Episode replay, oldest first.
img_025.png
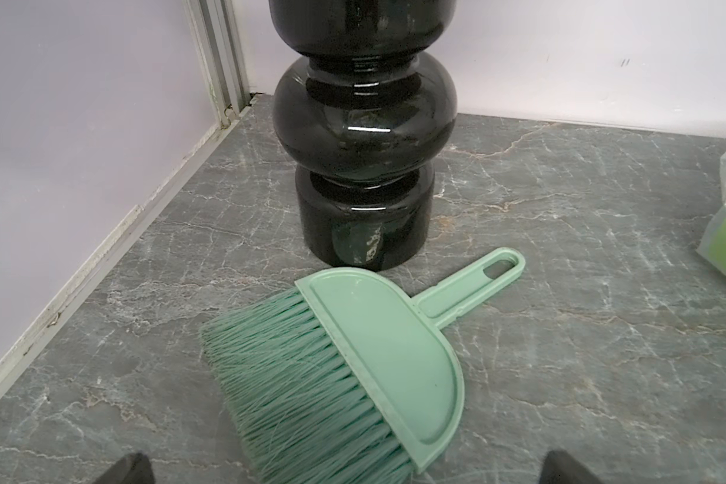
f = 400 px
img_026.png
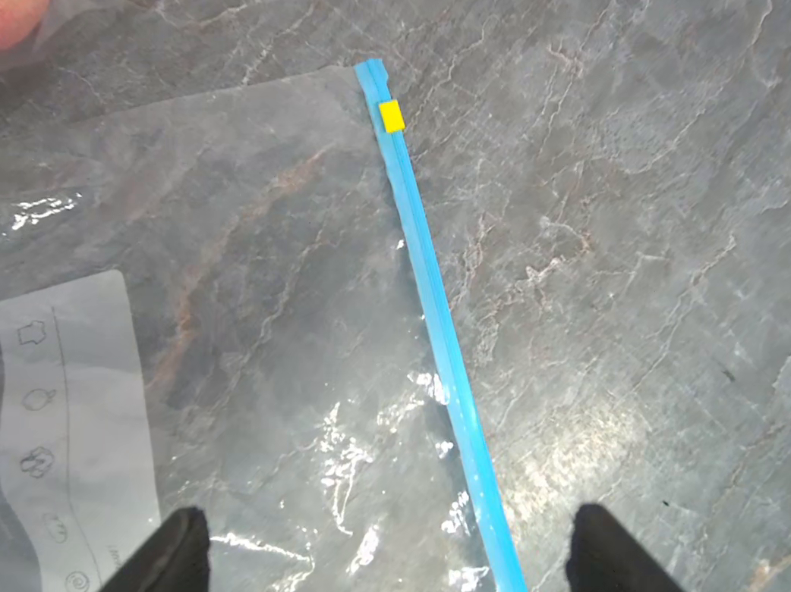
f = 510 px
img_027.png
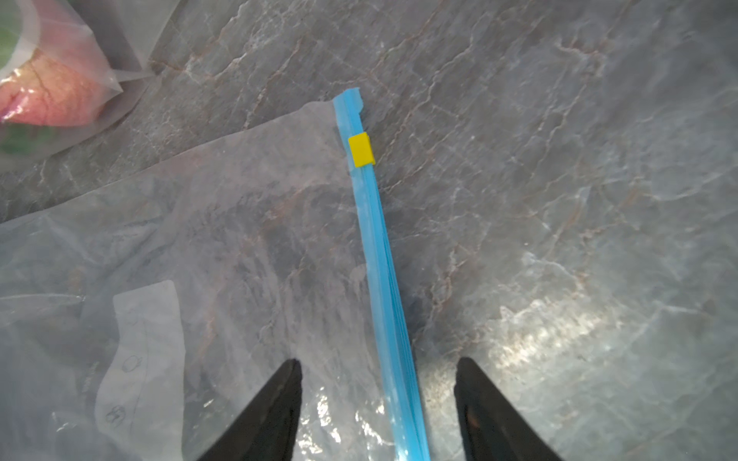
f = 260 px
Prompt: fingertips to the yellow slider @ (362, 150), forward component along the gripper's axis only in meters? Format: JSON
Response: {"answer_m": 0.066}

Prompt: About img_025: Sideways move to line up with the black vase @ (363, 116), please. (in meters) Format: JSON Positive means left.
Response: {"left_m": -0.014}

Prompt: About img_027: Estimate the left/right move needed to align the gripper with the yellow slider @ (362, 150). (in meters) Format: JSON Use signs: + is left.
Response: {"left_m": 0.005}

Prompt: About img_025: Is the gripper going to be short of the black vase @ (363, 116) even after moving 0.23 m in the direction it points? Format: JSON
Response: {"answer": false}

